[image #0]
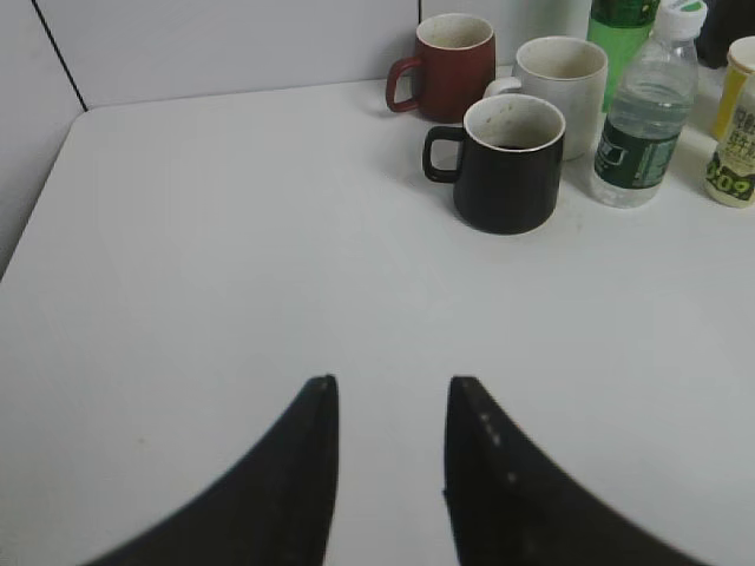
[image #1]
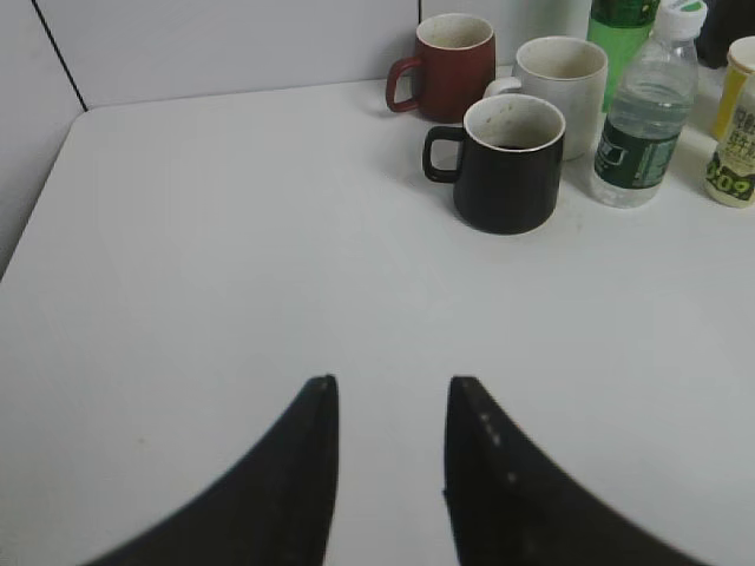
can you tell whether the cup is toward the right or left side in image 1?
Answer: right
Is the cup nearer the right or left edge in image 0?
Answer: right
